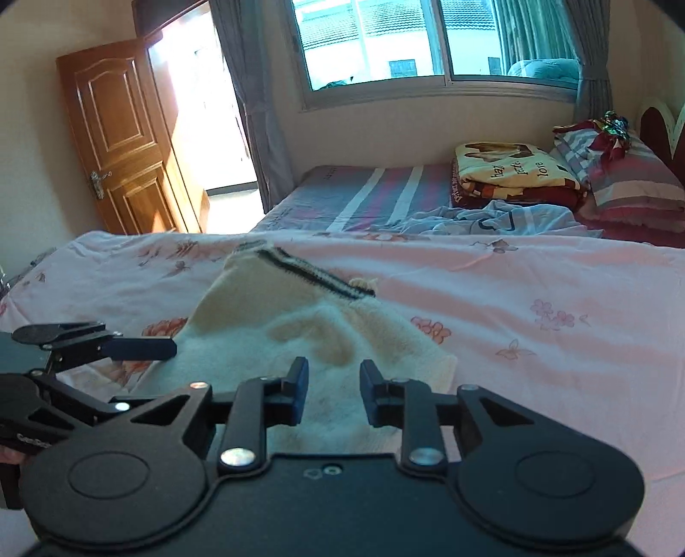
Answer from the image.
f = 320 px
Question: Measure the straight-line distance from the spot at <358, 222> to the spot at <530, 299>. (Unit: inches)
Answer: 34.9 in

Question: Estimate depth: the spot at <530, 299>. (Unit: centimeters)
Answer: 26.4 cm

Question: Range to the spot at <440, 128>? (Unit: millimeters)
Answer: 1480 mm

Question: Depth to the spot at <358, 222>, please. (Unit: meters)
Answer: 1.107 m

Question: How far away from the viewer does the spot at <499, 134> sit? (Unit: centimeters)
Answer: 138.1 cm

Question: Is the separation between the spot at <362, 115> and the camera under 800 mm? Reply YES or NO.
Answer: NO

